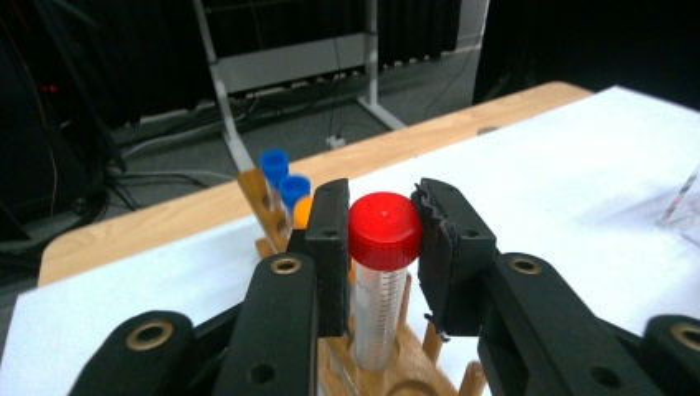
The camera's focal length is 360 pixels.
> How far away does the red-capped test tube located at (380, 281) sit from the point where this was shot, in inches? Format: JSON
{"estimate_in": 3.9}
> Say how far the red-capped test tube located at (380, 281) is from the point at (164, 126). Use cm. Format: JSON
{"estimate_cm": 204.2}
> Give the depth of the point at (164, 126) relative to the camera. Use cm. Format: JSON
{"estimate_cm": 185.1}
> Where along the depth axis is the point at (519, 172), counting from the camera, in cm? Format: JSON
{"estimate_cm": 40.1}
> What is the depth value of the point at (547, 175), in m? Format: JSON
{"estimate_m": 0.395}
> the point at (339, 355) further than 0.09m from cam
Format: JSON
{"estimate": true}
